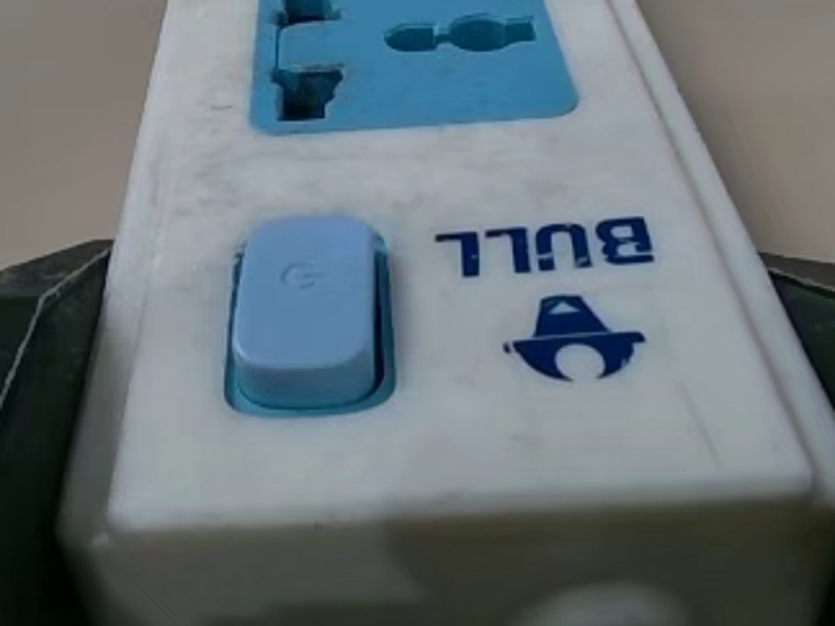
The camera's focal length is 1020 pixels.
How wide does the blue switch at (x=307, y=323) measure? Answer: 1.1 cm or so.
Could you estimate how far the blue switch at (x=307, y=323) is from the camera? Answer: Roughly 7.1 cm from the viewpoint.
